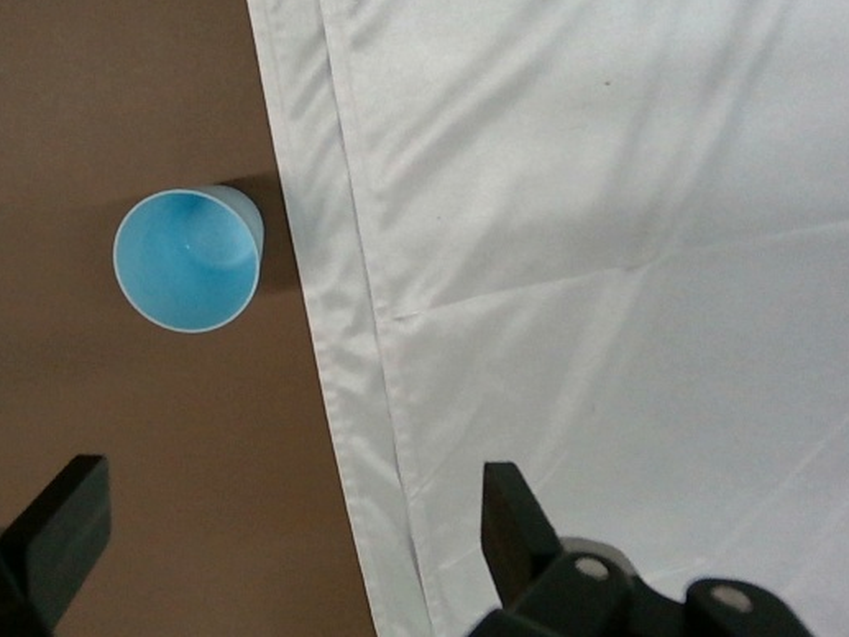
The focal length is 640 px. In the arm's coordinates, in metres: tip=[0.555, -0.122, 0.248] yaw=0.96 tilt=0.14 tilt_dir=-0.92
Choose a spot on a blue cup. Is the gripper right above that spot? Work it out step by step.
Blue cup: at (188, 247)
Where the gripper would land: (337, 259)
Gap right in the picture ~ -0.097 m
Gap up in the picture ~ 0.011 m
Picture right, in the arm's axes = (cos(yaw), sin(yaw)) = (cos(0.96), sin(0.96)) = (0.574, 0.819)
Picture up, in the arm's axes = (-sin(yaw), cos(yaw)) = (-0.819, 0.574)
Move = gap right * picture right + gap up * picture up = -0.097 * (0.574, 0.819) + 0.011 * (-0.819, 0.574) = (-0.065, -0.073) m
Target = tip + move = (0.555, -0.122) + (-0.065, -0.073) = (0.490, -0.195) m
Length of the move = sqrt((-0.065)**2 + (-0.073)**2) = 0.098 m
Lined up (within 0.02 m)? 0.098 >= 0.02, so no
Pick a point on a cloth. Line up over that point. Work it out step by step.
Cloth: at (559, 77)
Where the gripper would land: (337, 259)
Gap right in the picture ~ 0.134 m
Gap up in the picture ~ 0.110 m
Picture right, in the arm's axes = (cos(yaw), sin(yaw)) = (cos(0.96), sin(0.96)) = (0.574, 0.819)
Picture up, in the arm's axes = (-sin(yaw), cos(yaw)) = (-0.819, 0.574)
Move = gap right * picture right + gap up * picture up = 0.134 * (0.574, 0.819) + 0.110 * (-0.819, 0.574) = (-0.013, 0.173) m
Target = tip + move = (0.555, -0.122) + (-0.013, 0.173) = (0.542, 0.051) m
Length of the move = sqrt((-0.013)**2 + 0.173**2) = 0.173 m
Already lined up (within 0.02 m)? 0.173 >= 0.02, so no
